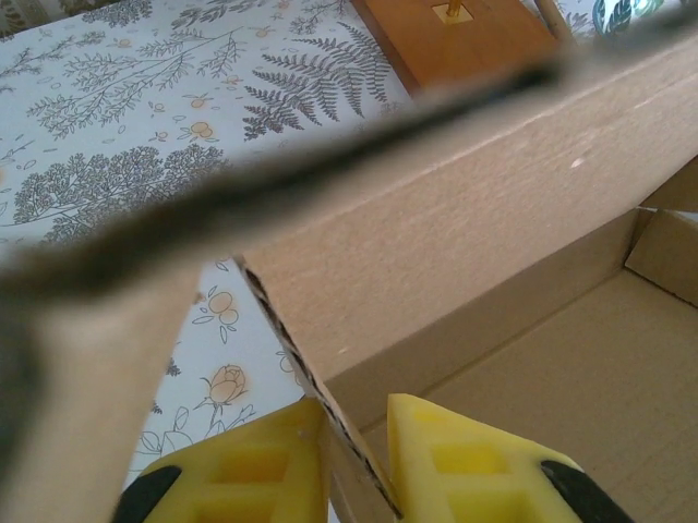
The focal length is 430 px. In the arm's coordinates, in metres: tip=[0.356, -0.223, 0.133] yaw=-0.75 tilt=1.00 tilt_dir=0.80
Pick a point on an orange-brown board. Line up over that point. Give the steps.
Orange-brown board: at (432, 53)
Spot straight below the gripper: (354, 469)
Gap right in the image ≈ 0.059 m
Gap up in the image ≈ 0.267 m
Image right, in the arm's axes = (cos(yaw), sin(yaw)) = (cos(-0.75), sin(-0.75)) = (0.732, -0.682)
Image up, in the arm's axes = (-sin(yaw), cos(yaw)) = (0.682, 0.732)
Move = gap right * image right + gap up * image up = 0.059 * (0.732, -0.682) + 0.267 * (0.682, 0.732) = (0.225, 0.155) m
Goal = tip + move = (0.356, -0.223) + (0.225, 0.155) = (0.581, -0.068) m
Distance to move = sqrt(0.225^2 + 0.155^2) = 0.273 m
Lined up before the move (within 0.02 m)? 0.273 >= 0.02, so no
